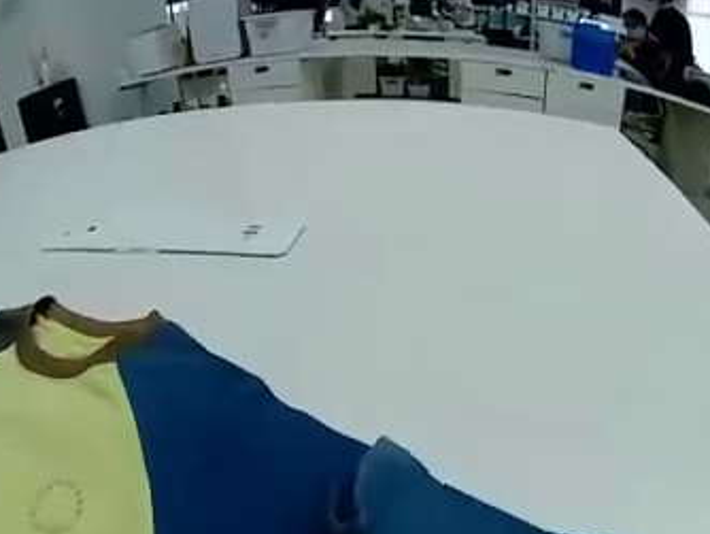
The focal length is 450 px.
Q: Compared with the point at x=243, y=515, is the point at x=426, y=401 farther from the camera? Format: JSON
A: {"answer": true}
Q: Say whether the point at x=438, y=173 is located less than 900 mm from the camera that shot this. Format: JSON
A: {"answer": true}
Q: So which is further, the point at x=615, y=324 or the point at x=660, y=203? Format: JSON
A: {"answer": "point at x=660, y=203"}
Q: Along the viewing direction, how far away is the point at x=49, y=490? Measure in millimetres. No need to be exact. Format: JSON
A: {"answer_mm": 166}
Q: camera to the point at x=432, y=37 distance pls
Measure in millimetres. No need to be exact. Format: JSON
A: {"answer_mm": 4068}
